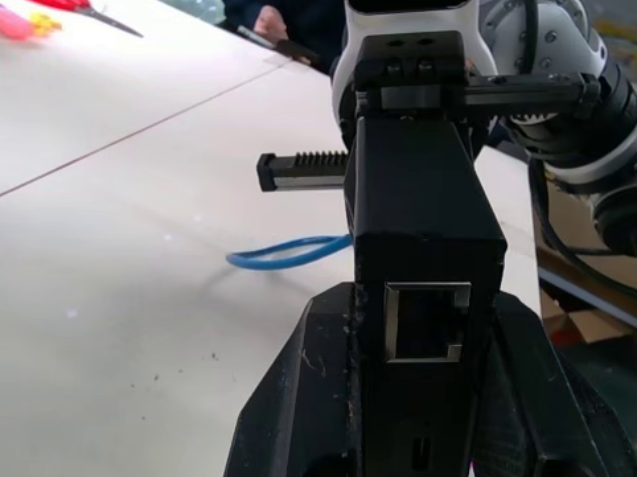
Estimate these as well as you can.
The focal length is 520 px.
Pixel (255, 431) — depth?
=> Approximately 64mm
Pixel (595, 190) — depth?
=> Approximately 274mm
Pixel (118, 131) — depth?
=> Approximately 420mm
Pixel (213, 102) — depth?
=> Approximately 532mm
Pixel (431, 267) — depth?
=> Approximately 72mm
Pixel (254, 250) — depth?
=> Approximately 349mm
